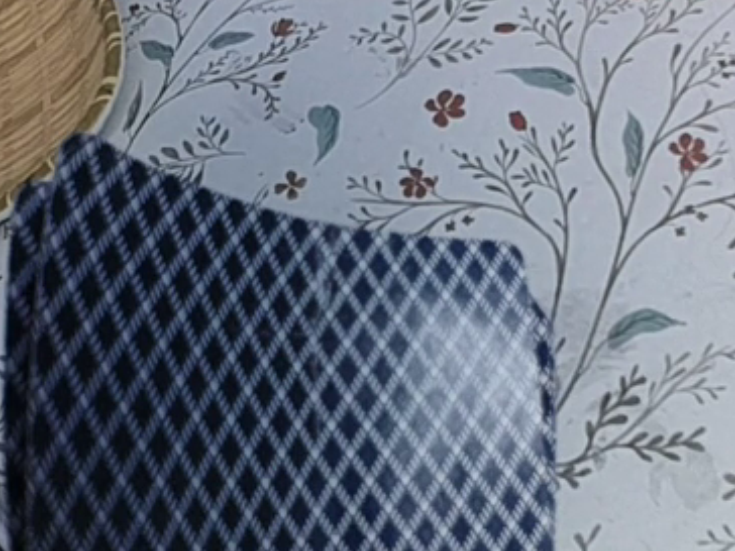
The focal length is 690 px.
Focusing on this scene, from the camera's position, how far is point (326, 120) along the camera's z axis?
0.274 metres

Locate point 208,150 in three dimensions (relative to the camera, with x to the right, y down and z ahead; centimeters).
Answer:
(-6.7, -5.3, 28.2)

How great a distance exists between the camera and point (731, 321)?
206 mm

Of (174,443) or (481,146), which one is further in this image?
(481,146)

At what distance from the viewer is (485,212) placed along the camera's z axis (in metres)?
0.242

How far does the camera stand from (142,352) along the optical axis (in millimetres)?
61

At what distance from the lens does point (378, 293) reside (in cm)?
7.5

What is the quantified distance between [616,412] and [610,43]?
150mm

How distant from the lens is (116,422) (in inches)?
2.28

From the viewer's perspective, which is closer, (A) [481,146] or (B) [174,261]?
(B) [174,261]

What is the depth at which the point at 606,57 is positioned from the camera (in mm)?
257

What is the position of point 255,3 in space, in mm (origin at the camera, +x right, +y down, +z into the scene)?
(-54, -132, 313)

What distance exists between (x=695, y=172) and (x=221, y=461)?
22.0 cm

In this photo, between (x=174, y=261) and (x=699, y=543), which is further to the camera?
(x=699, y=543)

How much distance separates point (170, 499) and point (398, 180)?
0.206 m

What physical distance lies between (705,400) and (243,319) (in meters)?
0.181

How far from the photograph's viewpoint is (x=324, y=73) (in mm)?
285

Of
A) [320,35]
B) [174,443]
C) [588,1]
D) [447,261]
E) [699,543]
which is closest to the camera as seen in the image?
[174,443]

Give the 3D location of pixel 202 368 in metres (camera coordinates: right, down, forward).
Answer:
(-0.016, 0.009, 0.064)

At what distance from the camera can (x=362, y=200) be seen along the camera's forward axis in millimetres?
255

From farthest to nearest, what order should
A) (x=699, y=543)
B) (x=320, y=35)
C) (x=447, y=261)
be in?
(x=320, y=35) > (x=699, y=543) > (x=447, y=261)

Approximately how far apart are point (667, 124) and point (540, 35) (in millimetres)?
66
